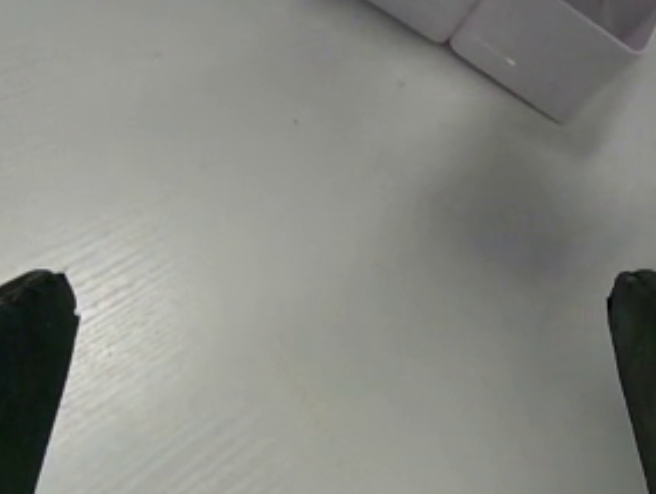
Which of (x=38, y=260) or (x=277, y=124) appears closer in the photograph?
(x=38, y=260)

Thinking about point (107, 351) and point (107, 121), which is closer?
point (107, 351)

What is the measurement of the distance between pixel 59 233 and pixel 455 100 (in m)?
0.25

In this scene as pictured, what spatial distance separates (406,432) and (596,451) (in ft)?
0.33

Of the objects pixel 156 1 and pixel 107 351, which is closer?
pixel 107 351

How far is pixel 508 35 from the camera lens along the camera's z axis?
1.683 feet

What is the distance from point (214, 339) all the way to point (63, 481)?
8.1 cm

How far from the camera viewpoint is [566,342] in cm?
45.1

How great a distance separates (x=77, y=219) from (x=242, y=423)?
0.11 meters

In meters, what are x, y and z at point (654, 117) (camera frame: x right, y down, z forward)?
(0.221, -0.088, 0.599)

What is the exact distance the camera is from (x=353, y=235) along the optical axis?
1.410 ft

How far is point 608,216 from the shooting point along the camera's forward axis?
519mm

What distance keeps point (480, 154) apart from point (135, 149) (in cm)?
19.6

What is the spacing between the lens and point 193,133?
0.42m

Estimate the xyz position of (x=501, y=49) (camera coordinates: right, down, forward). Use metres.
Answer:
(0.102, -0.116, 0.522)

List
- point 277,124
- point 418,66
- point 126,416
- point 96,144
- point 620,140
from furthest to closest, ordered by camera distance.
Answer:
1. point 620,140
2. point 418,66
3. point 277,124
4. point 96,144
5. point 126,416

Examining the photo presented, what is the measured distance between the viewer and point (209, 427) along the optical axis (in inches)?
13.71

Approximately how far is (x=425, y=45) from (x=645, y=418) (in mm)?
424

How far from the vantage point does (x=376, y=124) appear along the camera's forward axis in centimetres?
47.9

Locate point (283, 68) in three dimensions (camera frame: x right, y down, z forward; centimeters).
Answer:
(-2.3, -9.3, 47.1)

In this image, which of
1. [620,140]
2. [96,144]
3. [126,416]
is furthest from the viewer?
[620,140]

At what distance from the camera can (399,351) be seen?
0.41m

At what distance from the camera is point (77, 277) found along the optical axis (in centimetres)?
35.9
